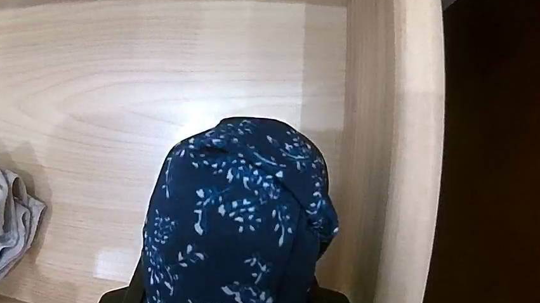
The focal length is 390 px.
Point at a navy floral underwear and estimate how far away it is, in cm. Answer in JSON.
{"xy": [235, 236], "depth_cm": 8.3}
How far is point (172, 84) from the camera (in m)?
0.159
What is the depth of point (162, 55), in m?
0.159
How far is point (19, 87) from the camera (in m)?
0.166
